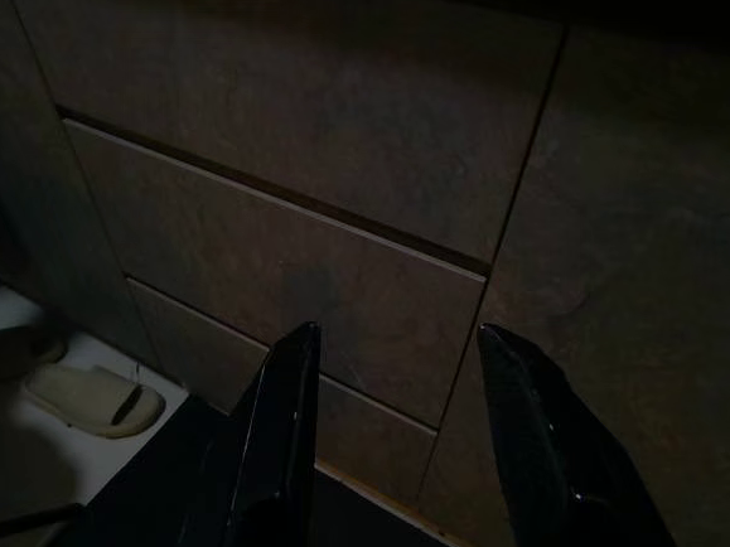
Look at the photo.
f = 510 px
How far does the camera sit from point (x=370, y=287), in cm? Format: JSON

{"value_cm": 47.0}

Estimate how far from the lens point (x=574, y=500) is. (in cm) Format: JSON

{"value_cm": 6.9}

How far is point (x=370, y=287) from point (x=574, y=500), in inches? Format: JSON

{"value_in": 15.8}

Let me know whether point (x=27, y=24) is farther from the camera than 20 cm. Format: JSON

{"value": true}

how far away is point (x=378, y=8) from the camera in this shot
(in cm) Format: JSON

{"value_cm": 30.1}

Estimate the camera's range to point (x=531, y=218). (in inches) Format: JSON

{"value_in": 13.5}

